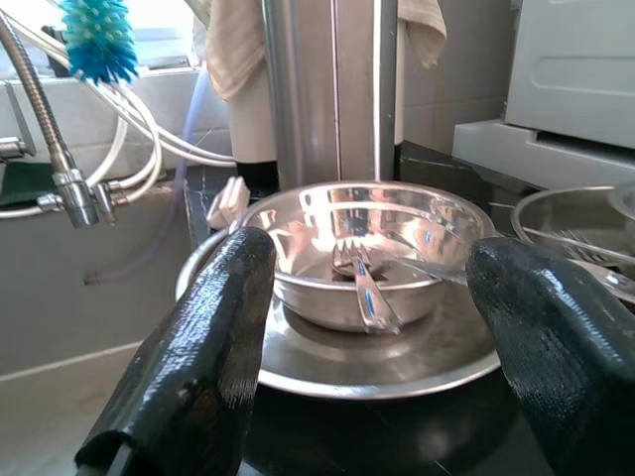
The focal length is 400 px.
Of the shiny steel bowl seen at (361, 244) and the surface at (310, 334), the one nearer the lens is the surface at (310, 334).
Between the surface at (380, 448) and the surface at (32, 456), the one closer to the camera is the surface at (380, 448).
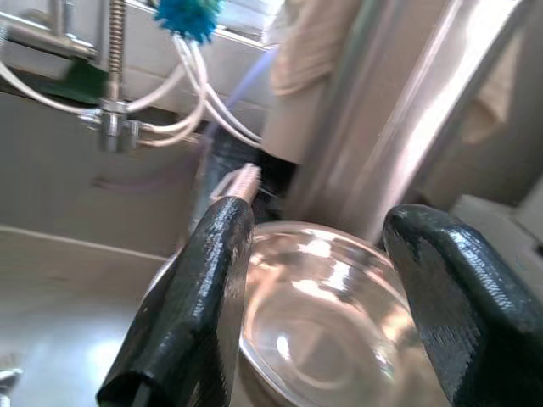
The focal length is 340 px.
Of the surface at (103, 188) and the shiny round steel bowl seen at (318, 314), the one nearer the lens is the shiny round steel bowl seen at (318, 314).
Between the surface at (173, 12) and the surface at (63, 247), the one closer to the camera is the surface at (173, 12).
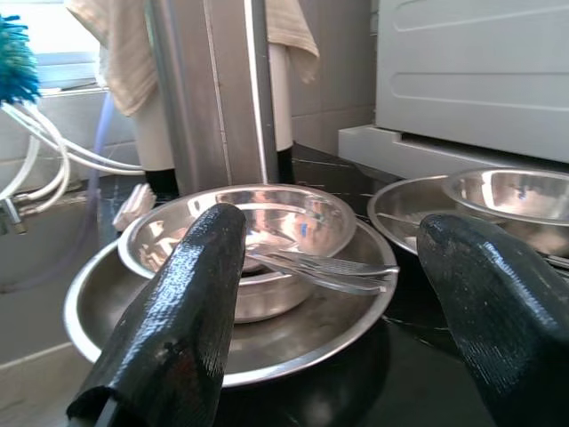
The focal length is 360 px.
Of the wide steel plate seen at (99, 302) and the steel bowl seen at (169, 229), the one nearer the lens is the wide steel plate.
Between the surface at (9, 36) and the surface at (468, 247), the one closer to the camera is the surface at (468, 247).
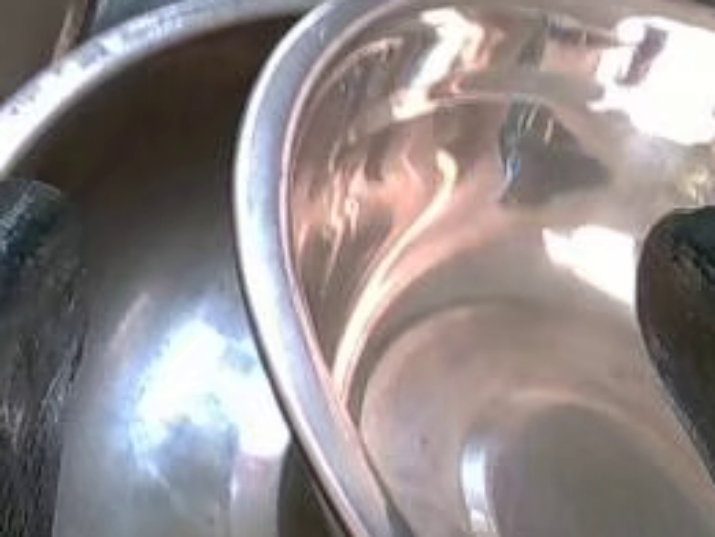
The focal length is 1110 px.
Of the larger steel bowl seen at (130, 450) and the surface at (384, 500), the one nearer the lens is the surface at (384, 500).
